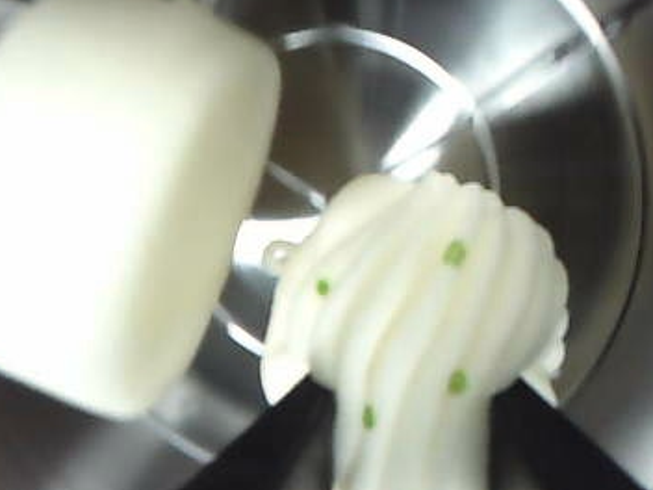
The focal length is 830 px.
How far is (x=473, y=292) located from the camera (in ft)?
0.36

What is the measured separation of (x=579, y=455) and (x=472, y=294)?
0.03 m

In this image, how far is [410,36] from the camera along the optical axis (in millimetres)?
178

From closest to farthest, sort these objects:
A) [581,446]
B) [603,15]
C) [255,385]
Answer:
[581,446]
[603,15]
[255,385]

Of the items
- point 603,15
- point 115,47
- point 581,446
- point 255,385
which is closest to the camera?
point 581,446

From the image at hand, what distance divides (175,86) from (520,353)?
2.31 inches

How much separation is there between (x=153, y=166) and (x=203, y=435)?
0.306ft

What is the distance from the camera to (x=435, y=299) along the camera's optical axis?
0.11m

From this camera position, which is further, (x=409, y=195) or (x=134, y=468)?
(x=134, y=468)

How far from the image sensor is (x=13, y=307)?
122mm

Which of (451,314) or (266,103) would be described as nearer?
(451,314)

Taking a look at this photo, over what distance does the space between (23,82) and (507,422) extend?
0.08 m

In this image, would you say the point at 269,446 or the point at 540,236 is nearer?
the point at 269,446

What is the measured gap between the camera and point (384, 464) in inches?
4.33

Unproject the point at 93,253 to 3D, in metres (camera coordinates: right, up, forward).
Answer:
(-0.032, -0.001, 0.121)

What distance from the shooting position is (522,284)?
0.11 metres

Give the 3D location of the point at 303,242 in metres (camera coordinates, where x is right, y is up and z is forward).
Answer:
(-0.003, 0.000, 0.124)

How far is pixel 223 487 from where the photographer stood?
8.9 centimetres

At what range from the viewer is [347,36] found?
0.18 meters

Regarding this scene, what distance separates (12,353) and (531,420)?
0.07 m

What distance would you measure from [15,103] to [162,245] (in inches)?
1.07

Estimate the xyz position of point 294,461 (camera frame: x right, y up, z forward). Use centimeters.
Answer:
(-0.3, -2.4, 9.5)

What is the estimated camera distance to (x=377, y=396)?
10.9 cm
